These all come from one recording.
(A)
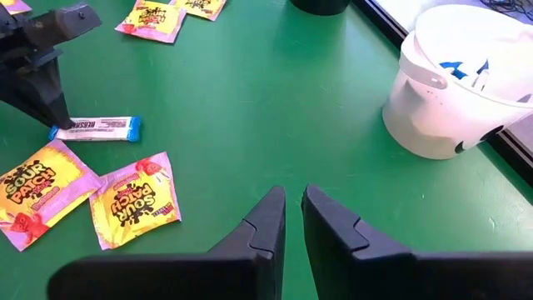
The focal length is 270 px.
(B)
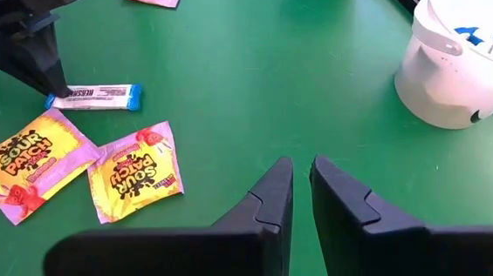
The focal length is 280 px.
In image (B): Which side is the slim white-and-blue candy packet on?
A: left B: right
A
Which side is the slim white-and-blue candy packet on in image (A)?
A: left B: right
A
